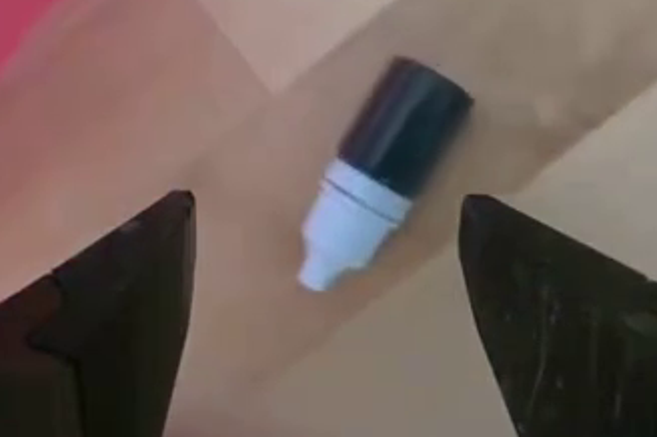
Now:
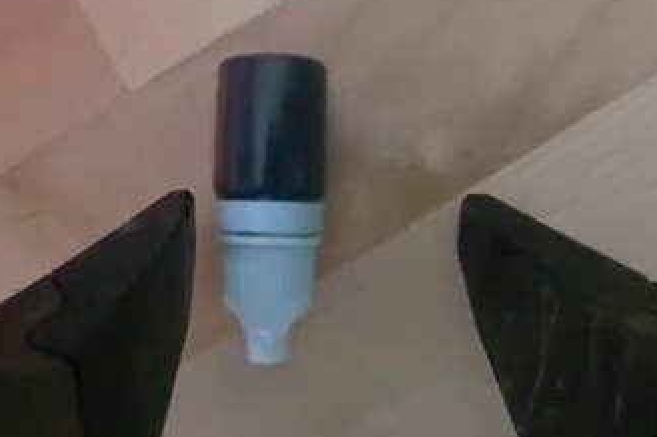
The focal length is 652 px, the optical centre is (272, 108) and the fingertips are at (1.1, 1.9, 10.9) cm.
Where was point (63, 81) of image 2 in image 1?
[214, 93]
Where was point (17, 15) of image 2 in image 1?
[167, 43]
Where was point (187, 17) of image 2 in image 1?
[313, 26]
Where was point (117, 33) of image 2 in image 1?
[255, 46]
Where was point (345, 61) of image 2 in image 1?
[454, 45]
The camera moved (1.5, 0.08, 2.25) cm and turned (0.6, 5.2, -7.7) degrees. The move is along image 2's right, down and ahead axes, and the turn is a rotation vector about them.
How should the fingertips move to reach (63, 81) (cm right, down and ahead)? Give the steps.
Match in image 1: (214, 93)
Lens distortion: small
Without the rotation = (214, 93) rotated by (-0.6, -5.2, 7.7) degrees = (156, 88)
Disparity in x = 156 − 63 = 93 px
Pixels from centre = 156 − 272 = -116 px
Depth = (focal length × move right − pixels from centre × move ahead) / disparity = (652 × 1.5 − (-116) × 2.25) / 93 = (978 − (-261)) / 93 = 1239 / 93 = 13.3 cm
Right of the camera = (x − centre x) × depth / focal length = (63 − 272) × 13.3 / 652 = -4.3 cm
Down from the camera = (y − centre y) × depth / focal length = (81 − 108) × 13.3 / 652 = -0.6 cm
Offset = (right, down, depth) − fingertips = (-4.3, -0.6, 13.3) − (1.1, 1.9, 10.9) = (-5.4, -2.5, 2.4) cm
Would the fingertips close on that exact spot? no
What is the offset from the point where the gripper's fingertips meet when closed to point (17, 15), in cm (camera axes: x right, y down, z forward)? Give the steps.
Match in image 1: (167, 43)
Lens distortion: small
Without the rotation = (167, 43) rotated by (-0.6, -5.2, 7.7) degrees = (115, 31)
Disparity in x = 115 − 17 = 98 px
Pixels from centre = 115 − 272 = -157 px
Depth = (focal length × move right − pixels from centre × move ahead) / disparity = (652 × 1.5 − (-157) × 2.25) / 98 = (978 − (-353.25)) / 98 = 1331.25 / 98 = 13.6 cm
Right of the camera = (x − centre x) × depth / focal length = (17 − 272) × 13.6 / 652 = -5.3 cm
Down from the camera = (y − centre y) × depth / focal length = (15 − 108) × 13.6 / 652 = -1.9 cm
Offset = (right, down, depth) − fingertips = (-5.3, -1.9, 13.6) − (1.1, 1.9, 10.9) = (-6.4, -3.8, 2.7) cm
Would the fingertips close on that exact spot? no
